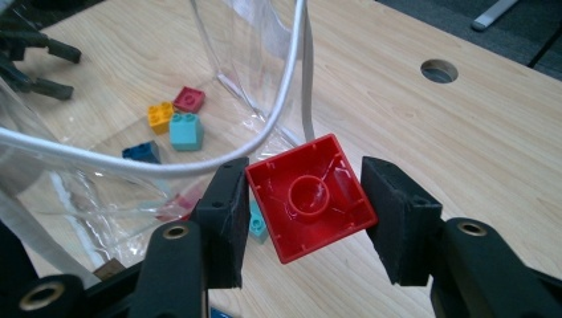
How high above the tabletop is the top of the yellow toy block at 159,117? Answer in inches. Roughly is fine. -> Its top is 1 inch up.
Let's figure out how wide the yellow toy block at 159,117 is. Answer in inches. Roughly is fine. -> Looks like 1 inch.
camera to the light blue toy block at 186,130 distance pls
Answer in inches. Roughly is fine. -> Depth: 13 inches.
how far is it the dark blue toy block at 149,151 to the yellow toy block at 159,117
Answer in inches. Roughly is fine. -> roughly 2 inches
